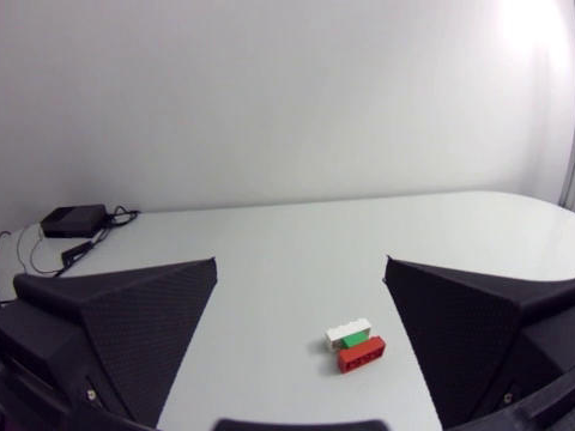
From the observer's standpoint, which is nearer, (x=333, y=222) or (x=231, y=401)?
(x=231, y=401)

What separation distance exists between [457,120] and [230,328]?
0.840 m

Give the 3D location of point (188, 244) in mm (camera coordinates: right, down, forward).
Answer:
(-235, 72, 618)

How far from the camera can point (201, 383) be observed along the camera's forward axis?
12.10 inches

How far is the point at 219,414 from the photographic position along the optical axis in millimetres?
266

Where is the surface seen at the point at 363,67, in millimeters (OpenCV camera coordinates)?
(200, -388, 622)

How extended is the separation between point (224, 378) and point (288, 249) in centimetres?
32.2

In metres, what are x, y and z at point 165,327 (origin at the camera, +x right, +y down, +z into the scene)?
(-0.035, 0.033, 0.069)

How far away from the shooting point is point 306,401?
0.931 ft

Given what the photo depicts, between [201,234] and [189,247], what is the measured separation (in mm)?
61

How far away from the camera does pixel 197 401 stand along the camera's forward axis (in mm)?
280

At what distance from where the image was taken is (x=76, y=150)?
659 millimetres

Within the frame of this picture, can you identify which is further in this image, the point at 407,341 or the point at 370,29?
the point at 370,29

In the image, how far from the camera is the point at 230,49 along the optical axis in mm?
580

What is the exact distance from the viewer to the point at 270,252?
58.4 centimetres

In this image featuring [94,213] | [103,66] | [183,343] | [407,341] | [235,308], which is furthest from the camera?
[94,213]

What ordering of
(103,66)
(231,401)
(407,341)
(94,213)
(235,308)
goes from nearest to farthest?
(231,401), (407,341), (235,308), (103,66), (94,213)

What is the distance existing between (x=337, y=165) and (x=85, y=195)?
83.6 centimetres

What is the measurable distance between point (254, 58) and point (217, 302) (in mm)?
565

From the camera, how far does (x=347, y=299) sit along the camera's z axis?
0.445 meters

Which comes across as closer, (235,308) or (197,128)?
(235,308)

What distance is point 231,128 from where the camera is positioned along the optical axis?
0.685 metres

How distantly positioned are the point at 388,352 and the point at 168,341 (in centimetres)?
35.9
